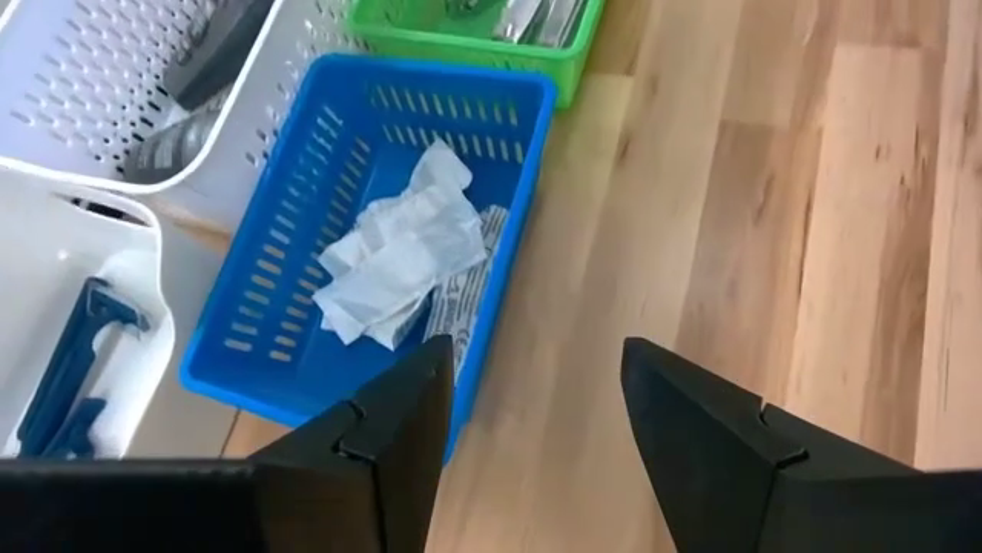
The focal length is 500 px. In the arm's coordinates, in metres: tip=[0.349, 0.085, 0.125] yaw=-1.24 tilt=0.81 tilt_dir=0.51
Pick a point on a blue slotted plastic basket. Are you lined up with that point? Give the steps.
Blue slotted plastic basket: pixel (273, 366)
Spot straight below the gripper: (570, 439)
Error right in the image ~ -0.129 m
Error up in the image ~ 0.033 m
Image right, in the arm's axes = (cos(yaw), sin(yaw)) = (cos(-1.24), sin(-1.24)) = (0.325, -0.946)
Image up, in the arm's axes = (-sin(yaw), cos(yaw)) = (0.946, 0.325)
Move = error right * image right + error up * image up = -0.129 * (0.325, -0.946) + 0.033 * (0.946, 0.325) = (-0.011, 0.133) m
Goal = tip + move = (0.349, 0.085) + (-0.011, 0.133) = (0.338, 0.218) m
Distance to move = sqrt((-0.011)**2 + 0.133**2) = 0.133 m
Lined up (within 0.02 m)? 0.133 >= 0.02, so no
